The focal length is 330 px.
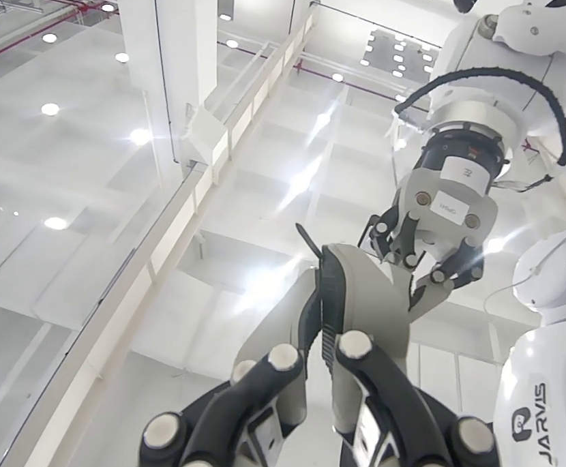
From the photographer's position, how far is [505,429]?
30.2cm

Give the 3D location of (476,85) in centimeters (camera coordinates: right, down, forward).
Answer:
(15.9, -12.1, 26.0)

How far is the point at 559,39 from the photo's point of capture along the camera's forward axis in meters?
0.254

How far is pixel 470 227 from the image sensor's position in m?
0.231

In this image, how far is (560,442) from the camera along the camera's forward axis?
0.238 meters

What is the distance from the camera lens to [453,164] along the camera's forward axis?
0.783ft

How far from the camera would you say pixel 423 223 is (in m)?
0.233

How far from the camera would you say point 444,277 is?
0.248 metres

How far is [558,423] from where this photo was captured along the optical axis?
0.248m

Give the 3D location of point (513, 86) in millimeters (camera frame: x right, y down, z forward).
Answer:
(189, -121, 256)

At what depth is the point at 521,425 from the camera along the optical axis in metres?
0.281

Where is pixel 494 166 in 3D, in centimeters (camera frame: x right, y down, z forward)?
(16.7, -5.3, 24.4)
